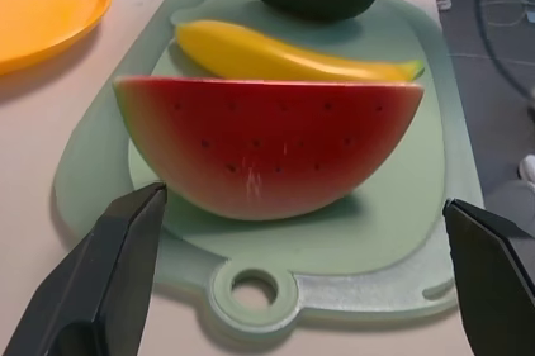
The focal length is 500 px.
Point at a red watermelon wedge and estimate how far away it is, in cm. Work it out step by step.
Location: (254, 150)
Opposite edges: (136, 146), (390, 153)
Apparent size = sqrt((390 - 136)**2 + (153 - 146)**2) = 254 px
Physical size ~ 10.5 cm
Distance from the camera = focal length * physical size / apparent size = 500 * 10.5 / 254 = 20.7 cm
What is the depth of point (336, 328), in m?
0.19
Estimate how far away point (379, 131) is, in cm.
20.7
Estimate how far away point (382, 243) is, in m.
0.21
